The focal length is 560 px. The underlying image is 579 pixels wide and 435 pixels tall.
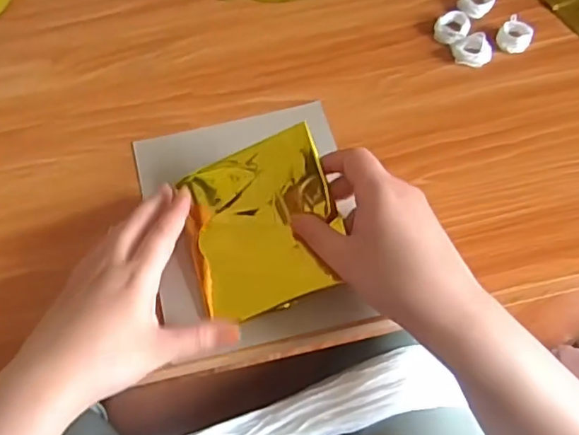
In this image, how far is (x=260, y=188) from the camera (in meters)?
0.417

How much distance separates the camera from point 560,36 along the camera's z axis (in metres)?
0.528

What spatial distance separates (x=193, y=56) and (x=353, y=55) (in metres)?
0.143

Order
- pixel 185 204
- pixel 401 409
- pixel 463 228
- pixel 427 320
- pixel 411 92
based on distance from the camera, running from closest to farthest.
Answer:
pixel 427 320, pixel 185 204, pixel 463 228, pixel 411 92, pixel 401 409

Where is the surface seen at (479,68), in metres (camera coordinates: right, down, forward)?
(0.161, -0.128, 0.507)

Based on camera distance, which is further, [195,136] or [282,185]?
[195,136]

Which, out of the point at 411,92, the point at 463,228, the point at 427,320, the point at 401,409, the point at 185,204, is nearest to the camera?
the point at 427,320

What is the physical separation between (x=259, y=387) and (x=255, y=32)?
439 millimetres

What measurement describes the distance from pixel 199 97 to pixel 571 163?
0.996 ft

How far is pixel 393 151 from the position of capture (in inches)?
18.71

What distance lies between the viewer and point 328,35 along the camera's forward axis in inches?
20.42

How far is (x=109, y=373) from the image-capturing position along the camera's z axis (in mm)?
342

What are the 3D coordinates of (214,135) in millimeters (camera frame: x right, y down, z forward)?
(-64, -68, 463)

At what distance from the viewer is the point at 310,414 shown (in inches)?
23.18

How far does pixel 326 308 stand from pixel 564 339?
2.437ft

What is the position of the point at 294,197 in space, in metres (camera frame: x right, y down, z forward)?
(0.002, -0.015, 0.419)

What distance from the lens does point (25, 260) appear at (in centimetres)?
42.8

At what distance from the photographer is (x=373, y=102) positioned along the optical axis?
494 millimetres

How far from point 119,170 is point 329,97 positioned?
0.623ft

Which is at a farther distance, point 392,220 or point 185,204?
point 185,204

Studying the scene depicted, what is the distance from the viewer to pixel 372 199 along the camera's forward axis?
1.186 feet

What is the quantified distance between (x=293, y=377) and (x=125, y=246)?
0.407 metres

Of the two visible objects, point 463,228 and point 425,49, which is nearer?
point 463,228
